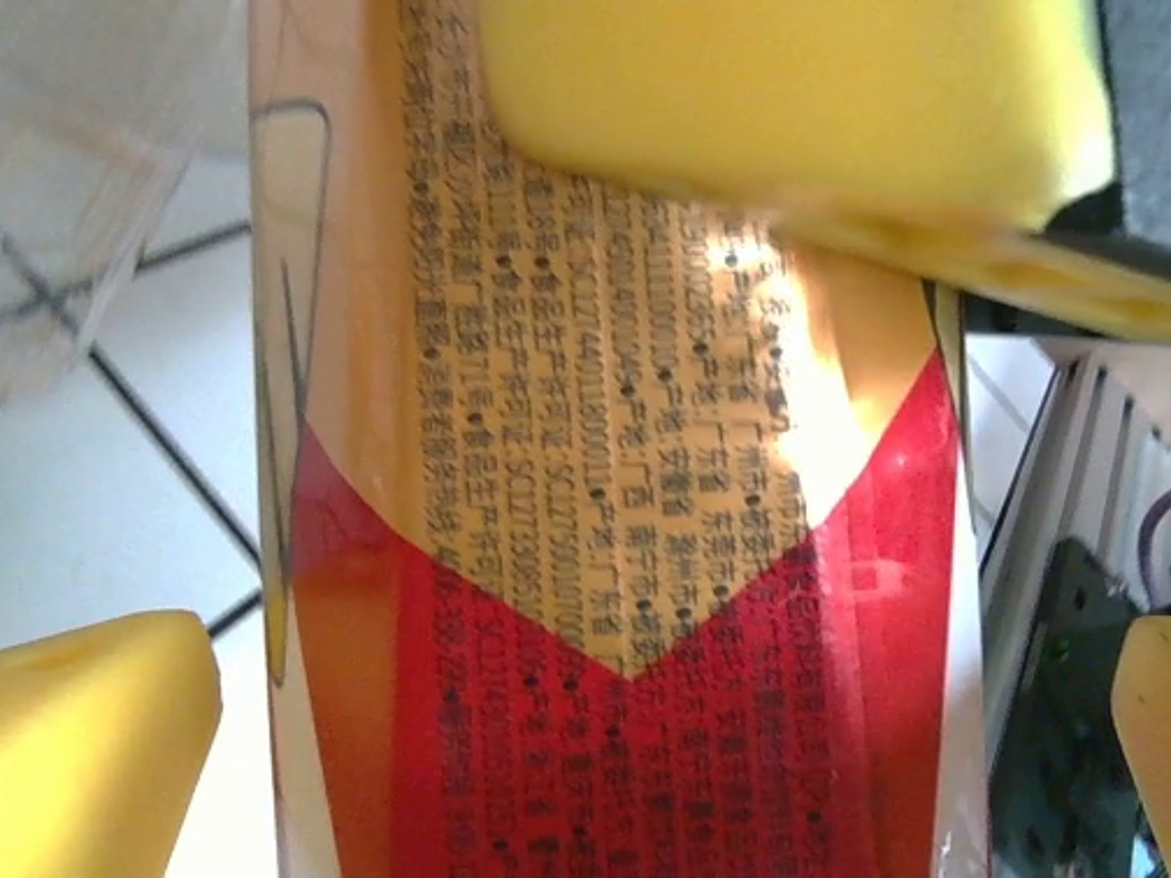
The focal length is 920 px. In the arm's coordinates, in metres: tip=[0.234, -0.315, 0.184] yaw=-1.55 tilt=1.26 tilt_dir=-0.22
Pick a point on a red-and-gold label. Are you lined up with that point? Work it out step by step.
Red-and-gold label: at (614, 463)
Going straight down, the gripper lands at: (666, 660)
Gap right in the image ≈ -0.024 m
Gap up in the image ≈ 0.000 m
Image right, in the arm's axes = (cos(yaw), sin(yaw)) = (cos(-1.55), sin(-1.55)) = (0.021, -1.000)
Image up, in the arm's axes = (-sin(yaw), cos(yaw)) = (1.000, 0.021)
Move = gap right · image right + gap up · image up = -0.024 · (0.021, -1.000) + 0.000 · (1.000, 0.021) = (-0.001, 0.024) m
New position = tip + move = (0.234, -0.315) + (-0.001, 0.024) = (0.233, -0.291) m
Length of the move = √((-0.001)² + 0.024²) = 0.024 m
Lined up (within 0.02 m)? 0.024 ≥ 0.02, so no
